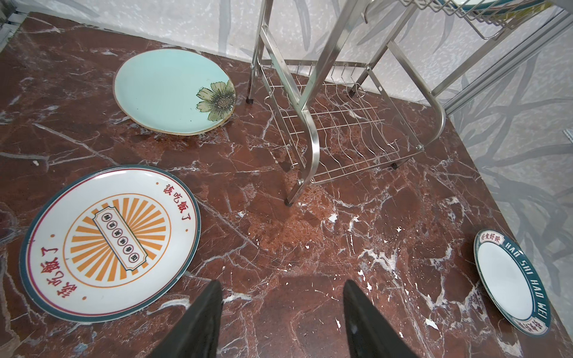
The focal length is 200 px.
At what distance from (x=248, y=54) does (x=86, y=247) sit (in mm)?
486

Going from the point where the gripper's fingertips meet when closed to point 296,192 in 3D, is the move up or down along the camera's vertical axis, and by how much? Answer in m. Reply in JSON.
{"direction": "up", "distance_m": 0.029}

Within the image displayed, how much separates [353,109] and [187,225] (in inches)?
19.06

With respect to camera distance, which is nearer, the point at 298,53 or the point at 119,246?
the point at 119,246

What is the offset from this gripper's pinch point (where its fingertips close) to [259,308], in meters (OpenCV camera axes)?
(-0.036, 0.121, 0.189)

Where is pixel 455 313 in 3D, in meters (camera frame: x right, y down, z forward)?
(0.325, 0.243, 0.384)

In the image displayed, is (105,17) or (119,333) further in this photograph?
(105,17)

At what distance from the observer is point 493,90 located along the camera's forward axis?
0.65 meters

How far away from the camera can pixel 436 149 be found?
0.61 metres

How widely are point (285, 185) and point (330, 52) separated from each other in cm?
22.5

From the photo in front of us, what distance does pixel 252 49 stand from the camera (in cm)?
50.6

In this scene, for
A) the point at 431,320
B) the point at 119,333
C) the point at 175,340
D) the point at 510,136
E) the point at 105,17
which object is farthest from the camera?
the point at 510,136

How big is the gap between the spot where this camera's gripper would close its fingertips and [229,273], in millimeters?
225

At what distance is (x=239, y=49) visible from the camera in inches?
19.81

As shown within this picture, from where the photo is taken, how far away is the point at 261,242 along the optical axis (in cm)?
32.3

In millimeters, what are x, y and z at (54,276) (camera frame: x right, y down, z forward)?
(-259, 103, 224)

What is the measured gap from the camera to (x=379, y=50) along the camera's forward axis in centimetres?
47.9

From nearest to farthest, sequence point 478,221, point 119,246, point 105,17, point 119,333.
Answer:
point 119,333
point 119,246
point 105,17
point 478,221

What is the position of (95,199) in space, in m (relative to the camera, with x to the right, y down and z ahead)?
(-0.255, 0.026, 0.269)

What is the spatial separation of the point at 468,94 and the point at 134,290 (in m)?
1.01

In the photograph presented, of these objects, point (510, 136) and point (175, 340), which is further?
point (510, 136)

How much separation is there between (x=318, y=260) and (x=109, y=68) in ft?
1.63

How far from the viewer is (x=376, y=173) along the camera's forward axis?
0.48 metres

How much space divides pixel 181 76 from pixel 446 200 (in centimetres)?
67.9

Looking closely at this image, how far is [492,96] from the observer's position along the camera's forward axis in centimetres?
65.1

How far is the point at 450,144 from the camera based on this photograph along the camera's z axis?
0.64 metres

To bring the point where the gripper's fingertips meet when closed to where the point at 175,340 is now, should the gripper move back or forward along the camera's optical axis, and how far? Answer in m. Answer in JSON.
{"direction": "back", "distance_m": 0.032}
